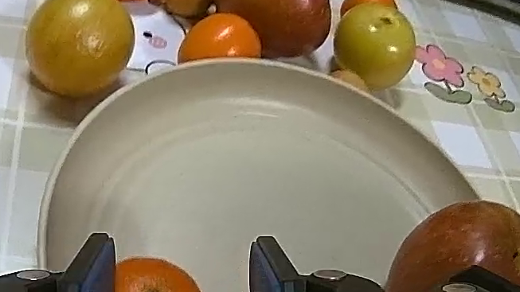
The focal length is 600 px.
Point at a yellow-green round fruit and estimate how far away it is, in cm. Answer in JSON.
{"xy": [81, 31], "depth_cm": 23.8}
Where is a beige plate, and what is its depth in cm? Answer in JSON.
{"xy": [201, 160], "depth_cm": 24.9}
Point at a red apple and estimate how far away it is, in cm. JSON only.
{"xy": [462, 235], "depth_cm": 18.7}
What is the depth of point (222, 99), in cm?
26.4
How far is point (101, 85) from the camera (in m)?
0.25
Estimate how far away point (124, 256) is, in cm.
20.9
